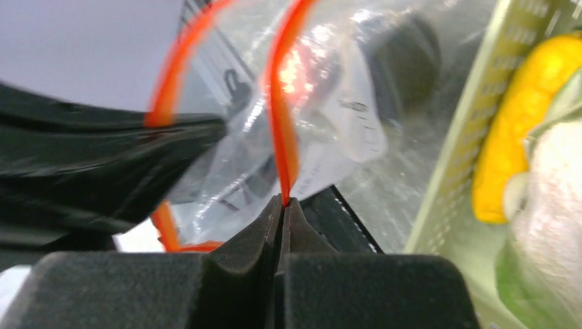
nearer the camera, the spot at pixel 37,112 or the spot at pixel 509,18 ... the spot at pixel 37,112
nearer the camera, the spot at pixel 399,175 or the spot at pixel 554,147 ... the spot at pixel 554,147
nearer the camera, the spot at pixel 91,150 or the spot at pixel 147,41 ... the spot at pixel 91,150
depth to the spot at pixel 500,31 ... 5.6 inches
spatial distance the spot at pixel 147,41 to the spot at pixel 37,112 ... 18.7 inches
3D dist the spot at pixel 500,31 to the spot at pixel 509,18 ... 0.3 inches
